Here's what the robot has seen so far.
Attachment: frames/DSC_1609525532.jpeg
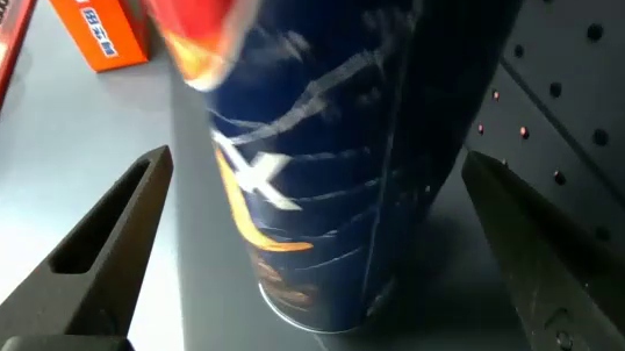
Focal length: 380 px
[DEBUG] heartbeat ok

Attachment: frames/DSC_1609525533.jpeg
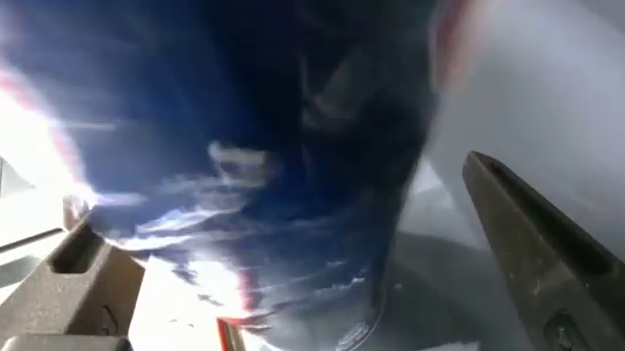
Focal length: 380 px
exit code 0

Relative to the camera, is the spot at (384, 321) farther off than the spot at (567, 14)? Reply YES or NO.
NO
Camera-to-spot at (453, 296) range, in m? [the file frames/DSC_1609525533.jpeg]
0.174 m
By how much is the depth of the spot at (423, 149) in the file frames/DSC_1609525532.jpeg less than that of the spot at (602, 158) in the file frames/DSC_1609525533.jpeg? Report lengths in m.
0.139 m
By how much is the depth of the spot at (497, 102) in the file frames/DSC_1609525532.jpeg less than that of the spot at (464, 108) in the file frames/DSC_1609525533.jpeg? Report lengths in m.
0.048 m
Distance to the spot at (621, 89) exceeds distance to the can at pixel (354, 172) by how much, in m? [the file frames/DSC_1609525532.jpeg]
0.062 m
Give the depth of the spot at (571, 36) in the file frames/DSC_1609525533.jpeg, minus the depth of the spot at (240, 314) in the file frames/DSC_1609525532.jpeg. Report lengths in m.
0.090 m
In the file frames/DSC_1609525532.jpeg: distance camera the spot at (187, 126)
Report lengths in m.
0.244 m
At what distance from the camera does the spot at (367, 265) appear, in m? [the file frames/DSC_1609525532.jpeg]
0.102 m
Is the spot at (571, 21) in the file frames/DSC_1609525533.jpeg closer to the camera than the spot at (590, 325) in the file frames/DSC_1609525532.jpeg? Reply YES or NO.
NO
